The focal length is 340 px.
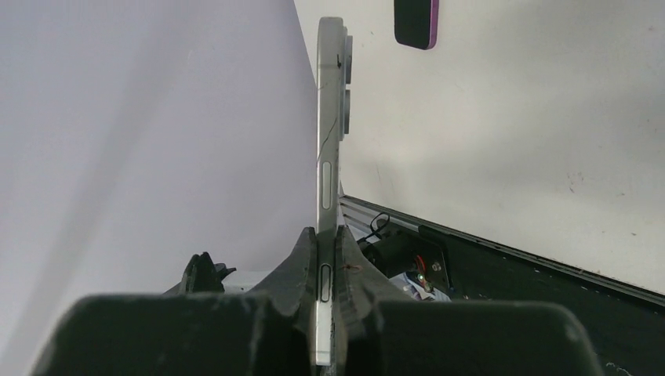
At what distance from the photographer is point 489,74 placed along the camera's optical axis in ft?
1.005

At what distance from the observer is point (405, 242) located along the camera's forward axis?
549mm

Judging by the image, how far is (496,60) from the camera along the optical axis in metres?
0.295

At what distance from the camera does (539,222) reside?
30.6 centimetres

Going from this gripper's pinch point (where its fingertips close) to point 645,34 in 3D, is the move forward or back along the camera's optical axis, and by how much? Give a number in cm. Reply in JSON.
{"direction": "forward", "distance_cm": 4.6}

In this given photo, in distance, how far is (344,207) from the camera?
82.5 centimetres

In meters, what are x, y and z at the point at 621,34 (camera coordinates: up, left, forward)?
(0.096, -0.177, 0.206)

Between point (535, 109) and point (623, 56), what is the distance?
70mm

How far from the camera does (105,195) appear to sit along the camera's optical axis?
26.62 inches

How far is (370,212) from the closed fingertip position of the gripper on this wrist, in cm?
52.7

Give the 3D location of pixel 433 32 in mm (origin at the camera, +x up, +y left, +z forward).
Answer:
(165, -104, 351)

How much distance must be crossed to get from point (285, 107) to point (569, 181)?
613 millimetres

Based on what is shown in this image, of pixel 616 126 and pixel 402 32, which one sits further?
pixel 402 32

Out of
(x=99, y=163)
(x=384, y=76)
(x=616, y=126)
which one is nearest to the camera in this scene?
(x=616, y=126)

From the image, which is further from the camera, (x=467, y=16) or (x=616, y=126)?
(x=467, y=16)

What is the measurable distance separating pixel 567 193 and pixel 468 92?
132mm

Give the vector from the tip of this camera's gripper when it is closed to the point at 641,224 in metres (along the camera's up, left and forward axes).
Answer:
(-0.005, -0.211, 0.079)

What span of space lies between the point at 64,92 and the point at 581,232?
82.0 centimetres

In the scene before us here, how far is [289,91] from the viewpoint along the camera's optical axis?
768 millimetres

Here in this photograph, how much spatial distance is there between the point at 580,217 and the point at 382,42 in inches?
12.50

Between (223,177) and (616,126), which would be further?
(223,177)

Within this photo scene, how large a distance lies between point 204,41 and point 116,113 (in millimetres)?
227

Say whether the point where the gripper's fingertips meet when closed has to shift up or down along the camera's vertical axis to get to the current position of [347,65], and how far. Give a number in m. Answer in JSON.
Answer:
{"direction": "up", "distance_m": 0.059}

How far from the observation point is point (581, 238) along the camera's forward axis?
0.890ft

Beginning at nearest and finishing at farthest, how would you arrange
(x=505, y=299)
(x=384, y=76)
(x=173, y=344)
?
1. (x=173, y=344)
2. (x=505, y=299)
3. (x=384, y=76)

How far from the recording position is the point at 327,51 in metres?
0.108

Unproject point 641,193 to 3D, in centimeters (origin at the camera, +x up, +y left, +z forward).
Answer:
(-0.2, -20.4, 22.2)
